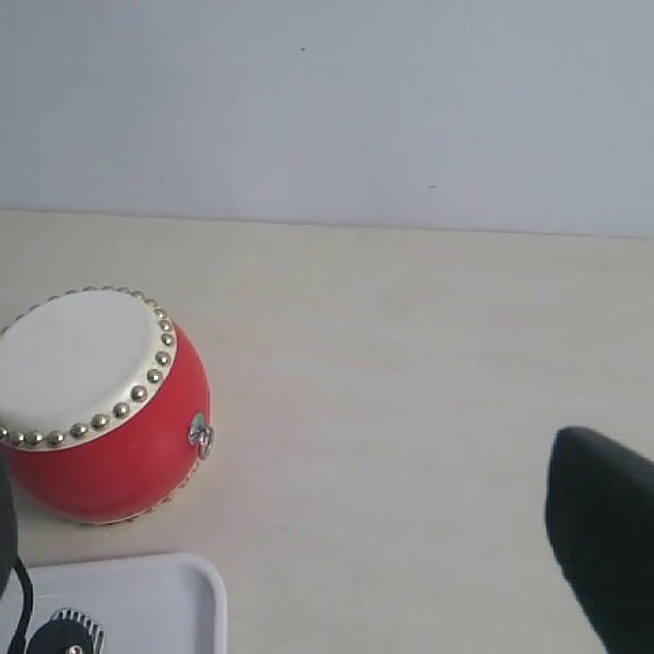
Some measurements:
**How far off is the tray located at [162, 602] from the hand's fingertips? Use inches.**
12.3 in

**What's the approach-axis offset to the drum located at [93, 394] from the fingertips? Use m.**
0.232 m

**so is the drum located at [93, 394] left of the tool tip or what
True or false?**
true

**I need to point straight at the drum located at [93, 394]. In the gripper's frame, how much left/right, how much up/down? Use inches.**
left by 3.8 in, down by 4.2 in

